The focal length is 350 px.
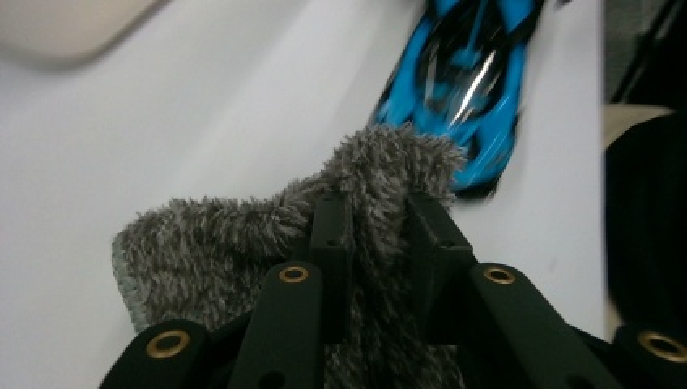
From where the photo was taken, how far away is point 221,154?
18.7cm

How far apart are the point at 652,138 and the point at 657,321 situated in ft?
0.50

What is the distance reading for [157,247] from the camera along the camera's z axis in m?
0.09

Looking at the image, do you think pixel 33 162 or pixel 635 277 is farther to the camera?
pixel 635 277

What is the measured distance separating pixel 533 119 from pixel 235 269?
0.605 ft

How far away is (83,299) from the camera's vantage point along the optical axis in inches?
5.93

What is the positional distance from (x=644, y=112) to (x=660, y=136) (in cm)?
7.0

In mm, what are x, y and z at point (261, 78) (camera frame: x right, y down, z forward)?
(-50, -71, 214)

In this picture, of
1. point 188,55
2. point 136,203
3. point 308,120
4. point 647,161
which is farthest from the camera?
point 647,161

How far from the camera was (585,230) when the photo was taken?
0.17 meters

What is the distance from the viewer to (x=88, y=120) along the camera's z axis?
0.20 metres

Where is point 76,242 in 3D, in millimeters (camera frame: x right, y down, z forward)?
(-125, 22, 163)

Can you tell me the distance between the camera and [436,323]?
0.235 ft

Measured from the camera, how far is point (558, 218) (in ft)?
0.56

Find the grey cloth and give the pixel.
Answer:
(243, 243)

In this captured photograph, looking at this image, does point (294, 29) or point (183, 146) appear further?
point (294, 29)

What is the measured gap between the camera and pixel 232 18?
24.1 cm

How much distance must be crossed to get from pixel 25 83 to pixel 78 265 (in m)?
0.13
